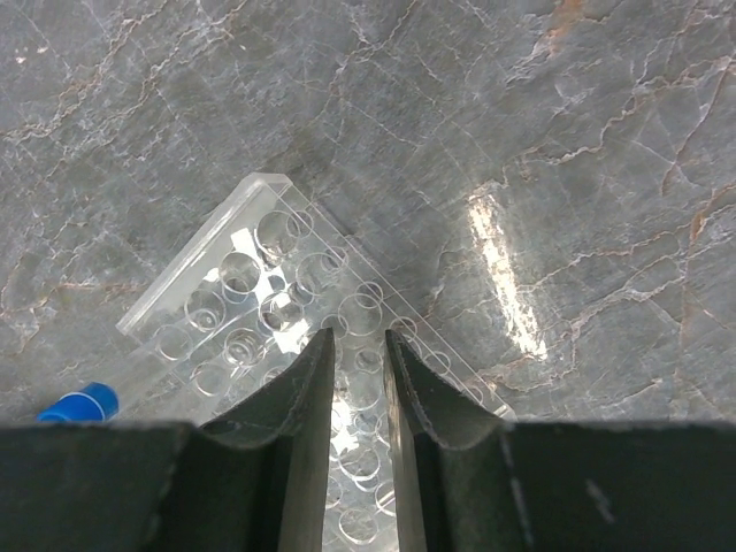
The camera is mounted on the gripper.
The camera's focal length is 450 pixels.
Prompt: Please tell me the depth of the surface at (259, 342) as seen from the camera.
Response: 195 mm

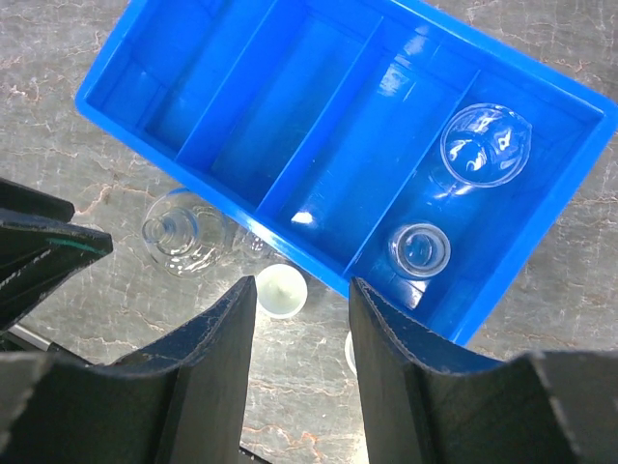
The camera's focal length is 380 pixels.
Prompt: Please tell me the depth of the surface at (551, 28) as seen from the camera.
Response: 321 mm

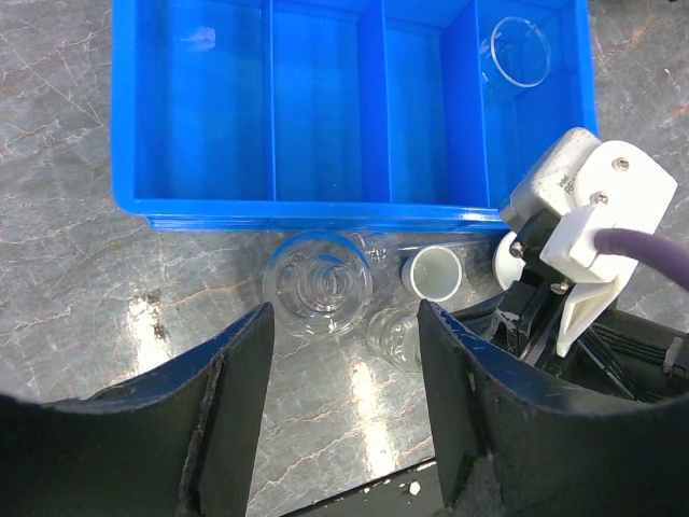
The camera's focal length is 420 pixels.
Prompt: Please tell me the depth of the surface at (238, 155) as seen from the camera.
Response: 332 mm

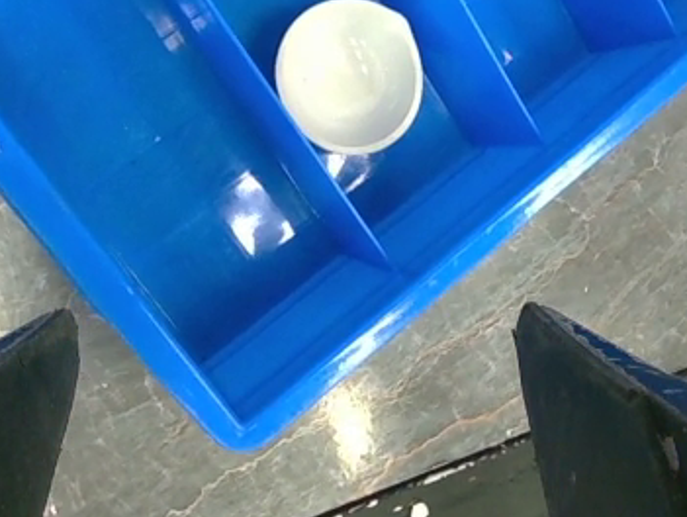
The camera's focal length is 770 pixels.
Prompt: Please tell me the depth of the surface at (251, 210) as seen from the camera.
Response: 337 mm

